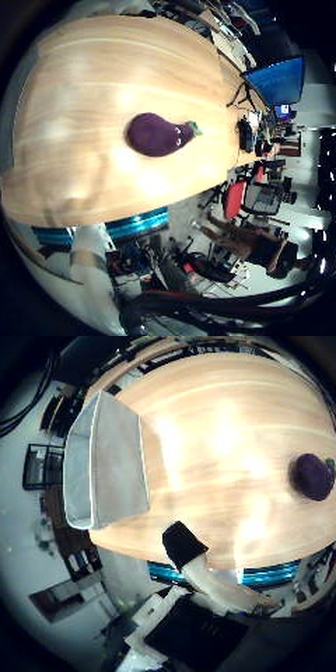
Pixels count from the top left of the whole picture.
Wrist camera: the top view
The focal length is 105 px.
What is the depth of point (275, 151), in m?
1.358
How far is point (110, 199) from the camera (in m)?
0.198
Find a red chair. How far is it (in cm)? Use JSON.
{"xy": [234, 199], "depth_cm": 112.7}
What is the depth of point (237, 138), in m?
0.618
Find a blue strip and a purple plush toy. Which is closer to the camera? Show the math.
Blue strip: pixel (140, 224), depth ≈ 30.1 cm
Purple plush toy: pixel (157, 134), depth ≈ 19.1 cm
Compare the depths: 19.1 < 30.1
Answer: purple plush toy
